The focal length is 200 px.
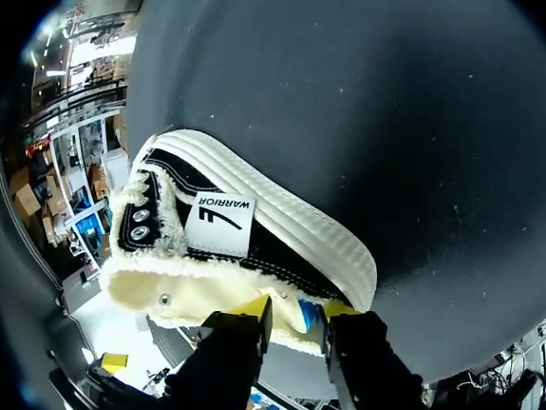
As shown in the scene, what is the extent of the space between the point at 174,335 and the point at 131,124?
2.630m

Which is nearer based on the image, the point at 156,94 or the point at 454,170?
the point at 454,170

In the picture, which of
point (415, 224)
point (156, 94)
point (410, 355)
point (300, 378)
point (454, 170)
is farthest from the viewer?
point (300, 378)

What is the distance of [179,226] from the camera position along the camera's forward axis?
3.74 inches

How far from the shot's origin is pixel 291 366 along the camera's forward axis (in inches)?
9.76

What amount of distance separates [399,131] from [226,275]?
100mm

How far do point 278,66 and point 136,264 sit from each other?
0.414 ft

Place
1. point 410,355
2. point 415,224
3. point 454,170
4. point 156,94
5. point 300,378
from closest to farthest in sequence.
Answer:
point 454,170
point 415,224
point 410,355
point 156,94
point 300,378

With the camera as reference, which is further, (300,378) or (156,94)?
(300,378)

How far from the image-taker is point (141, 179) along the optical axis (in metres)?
0.133

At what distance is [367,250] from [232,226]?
7.4 centimetres

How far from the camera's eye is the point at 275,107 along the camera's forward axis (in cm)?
10.9

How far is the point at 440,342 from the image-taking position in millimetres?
81

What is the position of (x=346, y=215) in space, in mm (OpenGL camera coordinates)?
(40, -6, -105)

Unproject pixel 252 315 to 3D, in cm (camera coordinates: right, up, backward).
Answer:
(-1.0, -4.7, -7.7)

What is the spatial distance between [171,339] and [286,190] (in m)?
2.814

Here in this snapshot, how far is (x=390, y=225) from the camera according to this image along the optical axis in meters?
0.090

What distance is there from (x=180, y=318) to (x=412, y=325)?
0.168 meters

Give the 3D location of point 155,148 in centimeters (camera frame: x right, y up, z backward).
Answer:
(-10.4, 5.0, -14.9)

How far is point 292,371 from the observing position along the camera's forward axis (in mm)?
255

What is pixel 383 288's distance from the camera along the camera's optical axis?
10.4 cm

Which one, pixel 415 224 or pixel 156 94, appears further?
pixel 156 94

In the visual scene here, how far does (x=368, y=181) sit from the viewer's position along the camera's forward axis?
0.091 meters
